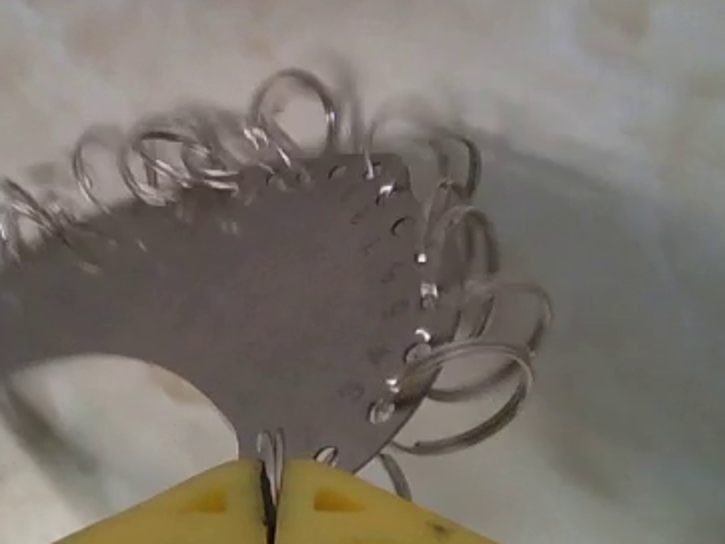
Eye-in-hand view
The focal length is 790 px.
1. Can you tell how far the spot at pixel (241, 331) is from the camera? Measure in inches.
Depth: 6.8 inches.
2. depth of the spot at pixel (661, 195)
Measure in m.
Estimated at 0.138 meters.
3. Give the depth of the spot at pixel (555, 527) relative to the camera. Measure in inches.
Its depth is about 5.3 inches.
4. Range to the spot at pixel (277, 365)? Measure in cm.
16.6 centimeters.
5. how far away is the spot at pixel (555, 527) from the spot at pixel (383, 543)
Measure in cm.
My estimate is 7.0 centimeters.
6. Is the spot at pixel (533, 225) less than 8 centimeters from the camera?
no
